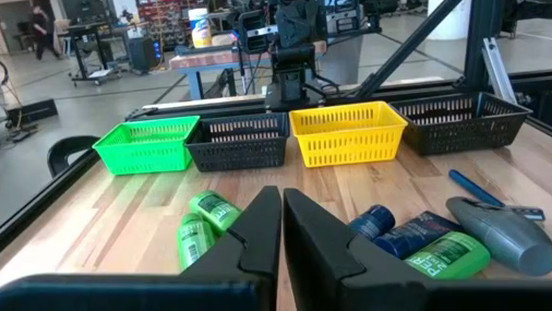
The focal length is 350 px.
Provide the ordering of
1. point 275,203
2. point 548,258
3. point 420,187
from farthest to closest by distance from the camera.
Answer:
point 420,187
point 548,258
point 275,203

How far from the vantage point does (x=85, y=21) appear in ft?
15.08

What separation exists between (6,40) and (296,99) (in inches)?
212.89

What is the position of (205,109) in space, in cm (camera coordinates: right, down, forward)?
(-16.6, -10.7, 81.8)

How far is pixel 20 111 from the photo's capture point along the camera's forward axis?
396.6 centimetres

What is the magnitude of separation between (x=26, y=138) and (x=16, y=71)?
64.97 inches

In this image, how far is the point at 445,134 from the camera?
0.50 metres

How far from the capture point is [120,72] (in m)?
5.41

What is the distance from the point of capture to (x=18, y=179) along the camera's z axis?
274.9cm

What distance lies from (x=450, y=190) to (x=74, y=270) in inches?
17.22

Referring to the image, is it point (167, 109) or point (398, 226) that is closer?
point (398, 226)

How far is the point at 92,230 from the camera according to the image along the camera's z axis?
42.7cm

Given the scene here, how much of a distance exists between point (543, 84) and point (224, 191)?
67.6cm

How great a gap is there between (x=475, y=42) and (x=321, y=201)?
0.50 meters

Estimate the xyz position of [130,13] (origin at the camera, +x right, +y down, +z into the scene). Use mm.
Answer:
(-1983, -1931, 4625)

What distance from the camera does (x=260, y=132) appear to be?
609 mm

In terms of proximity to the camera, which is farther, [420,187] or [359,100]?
[359,100]

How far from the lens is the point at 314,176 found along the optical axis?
1.650ft

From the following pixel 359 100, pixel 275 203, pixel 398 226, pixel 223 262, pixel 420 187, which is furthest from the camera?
pixel 359 100

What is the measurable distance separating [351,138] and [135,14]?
4.97 metres

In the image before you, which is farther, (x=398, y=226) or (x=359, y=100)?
(x=359, y=100)

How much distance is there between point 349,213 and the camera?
41.6 cm

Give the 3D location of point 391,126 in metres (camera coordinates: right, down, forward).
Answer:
(0.155, -0.040, 0.492)
